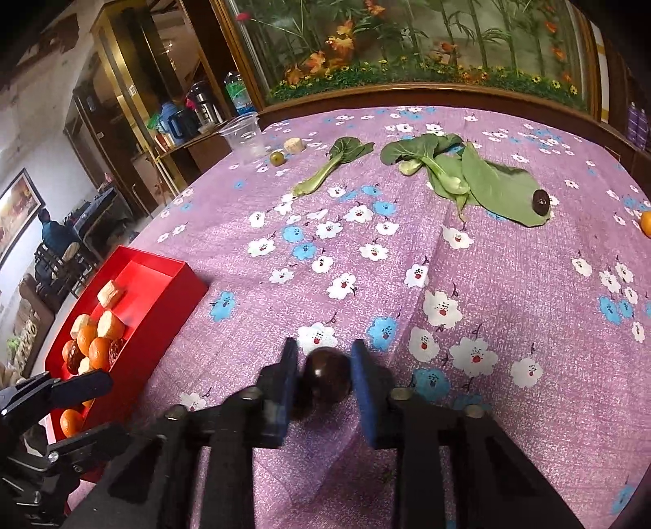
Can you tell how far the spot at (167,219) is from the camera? 0.354 m
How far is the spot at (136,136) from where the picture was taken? 1.503 m
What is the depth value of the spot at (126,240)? 2.642 m
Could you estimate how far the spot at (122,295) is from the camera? 0.252 m
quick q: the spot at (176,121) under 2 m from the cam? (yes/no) Yes
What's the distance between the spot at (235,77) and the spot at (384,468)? 1.621 m
